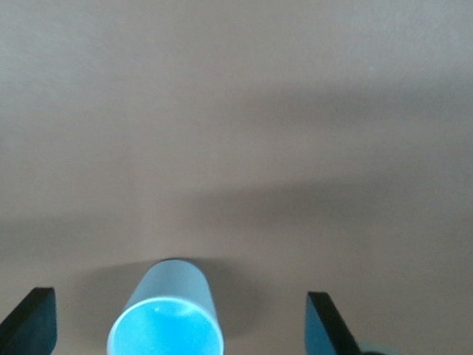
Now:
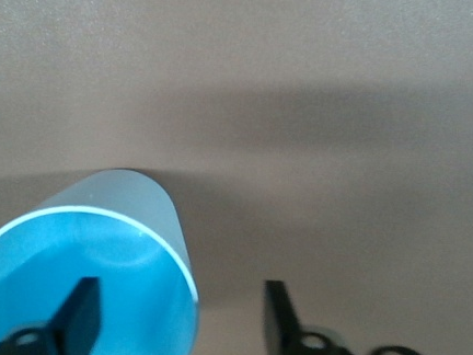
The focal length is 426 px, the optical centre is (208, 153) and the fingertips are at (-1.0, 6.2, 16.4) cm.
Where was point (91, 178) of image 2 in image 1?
[155, 267]
